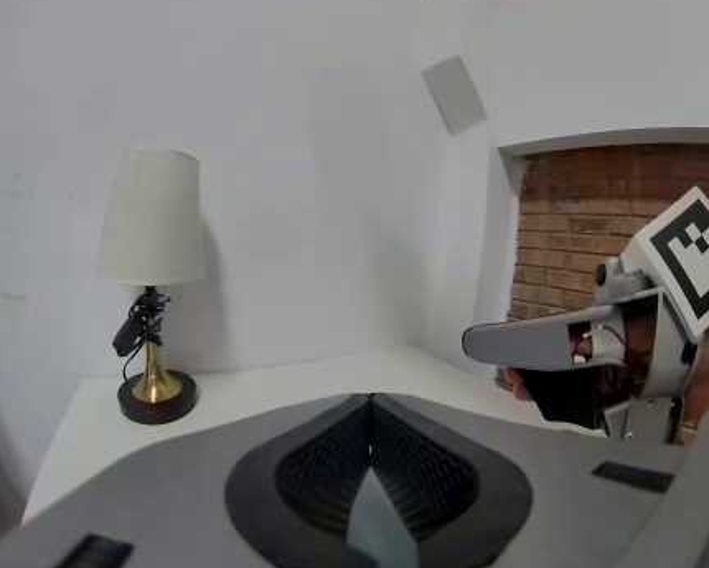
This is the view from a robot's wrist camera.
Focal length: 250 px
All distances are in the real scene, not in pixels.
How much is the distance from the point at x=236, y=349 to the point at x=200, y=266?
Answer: 22.6 centimetres
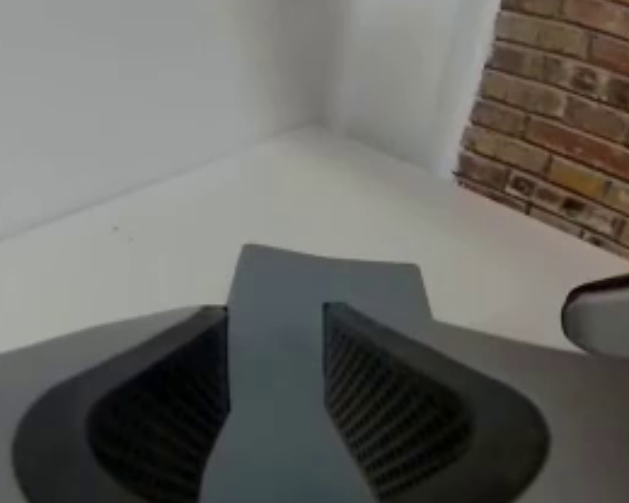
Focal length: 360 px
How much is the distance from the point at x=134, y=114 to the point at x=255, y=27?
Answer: 17.5 centimetres
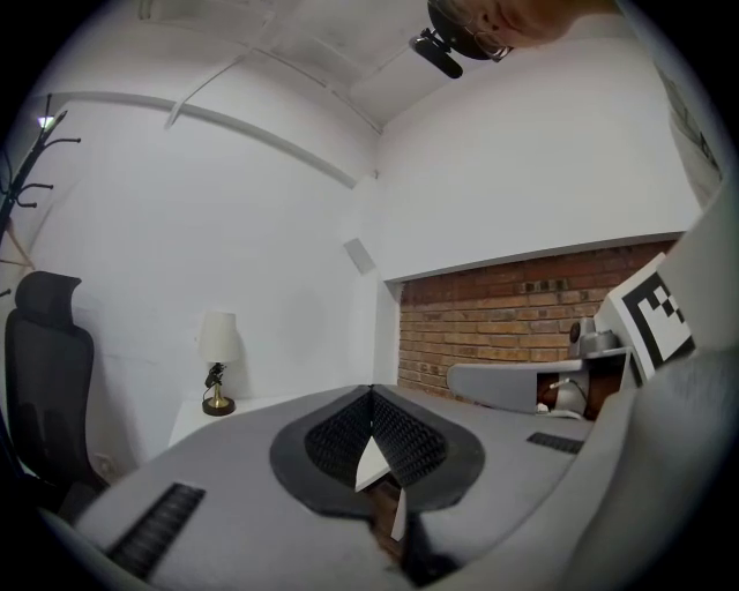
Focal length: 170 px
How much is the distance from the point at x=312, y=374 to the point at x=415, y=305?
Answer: 73.2 centimetres
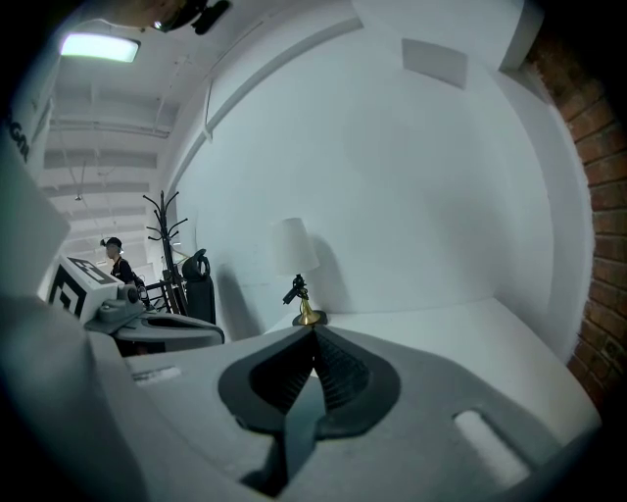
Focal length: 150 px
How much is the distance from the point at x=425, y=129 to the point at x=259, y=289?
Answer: 100.8 centimetres
